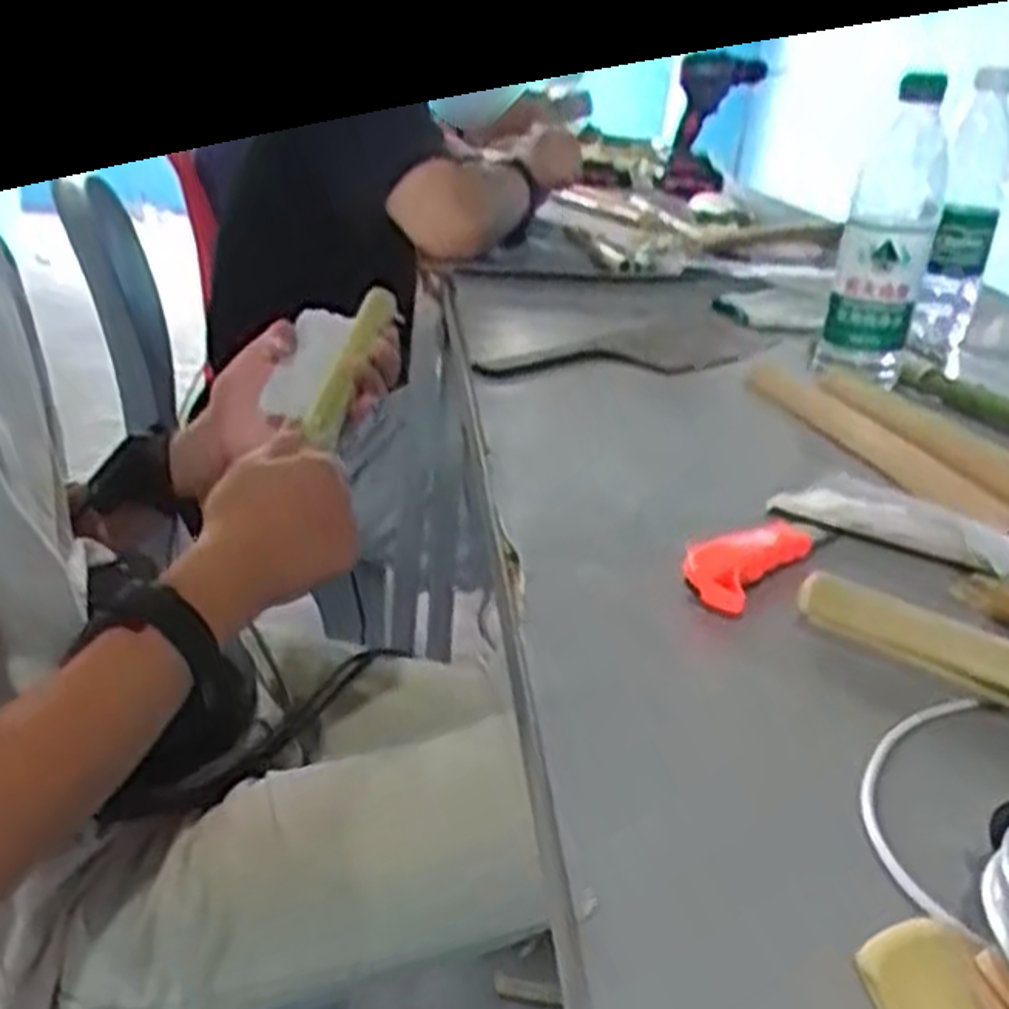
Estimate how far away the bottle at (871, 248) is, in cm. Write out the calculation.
Edge pixels: (934, 72), (851, 369)
Real size: about 22.6 cm
Size in pixels = sqrt((934 - 851)^2 + (369 - 72)^2) = 308 px
Focal length: about 1170 px
Depth = focal length * real size / size in pixels = 1170 * 22.6 / 308 = 85.9 cm
